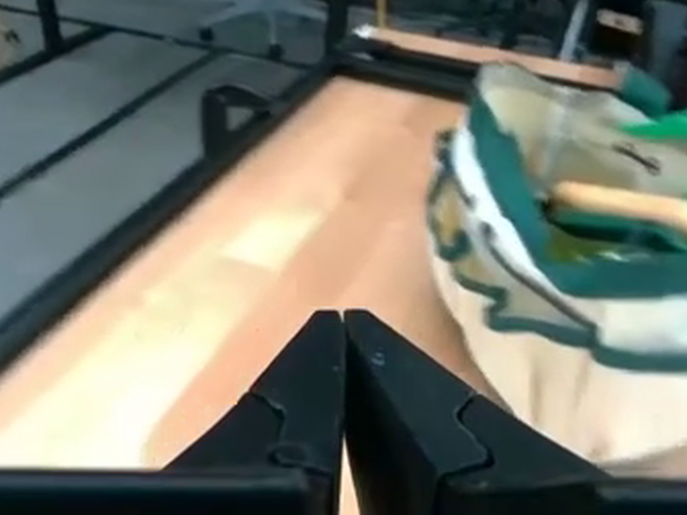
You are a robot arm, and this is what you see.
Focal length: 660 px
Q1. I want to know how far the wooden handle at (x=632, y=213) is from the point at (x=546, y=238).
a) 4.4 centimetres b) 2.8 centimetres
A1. a) 4.4 centimetres

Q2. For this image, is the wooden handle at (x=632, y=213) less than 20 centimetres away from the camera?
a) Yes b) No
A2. b) No

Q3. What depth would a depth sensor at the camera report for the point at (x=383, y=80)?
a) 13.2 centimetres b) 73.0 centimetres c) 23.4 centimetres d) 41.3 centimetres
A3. b) 73.0 centimetres

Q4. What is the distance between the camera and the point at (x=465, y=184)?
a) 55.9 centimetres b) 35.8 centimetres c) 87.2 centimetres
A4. b) 35.8 centimetres

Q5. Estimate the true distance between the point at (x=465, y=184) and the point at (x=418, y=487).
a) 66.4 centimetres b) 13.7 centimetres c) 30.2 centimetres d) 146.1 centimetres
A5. c) 30.2 centimetres

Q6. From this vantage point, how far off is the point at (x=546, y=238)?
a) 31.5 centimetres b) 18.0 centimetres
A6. a) 31.5 centimetres

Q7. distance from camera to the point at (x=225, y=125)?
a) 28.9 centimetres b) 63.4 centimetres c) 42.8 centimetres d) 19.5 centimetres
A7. b) 63.4 centimetres

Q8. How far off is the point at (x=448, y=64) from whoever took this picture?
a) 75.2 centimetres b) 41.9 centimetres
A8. a) 75.2 centimetres

